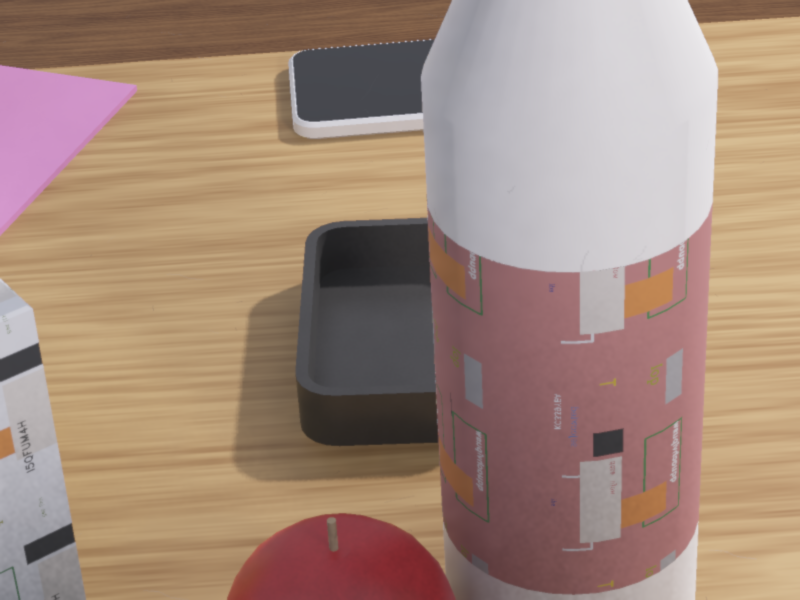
I'm checking: the tray at (367,335) further than 1 m from the camera?
a. No
b. Yes
-> a
Less than 4.1 m from the camera: is that where the point at (143,27) is?
a. Yes
b. No
-> a
Estimate, in the real 3D scene, the distance from the point at (490,477) to the tray at (367,335).
a. 0.415 m
b. 0.282 m
c. 0.192 m
-> c
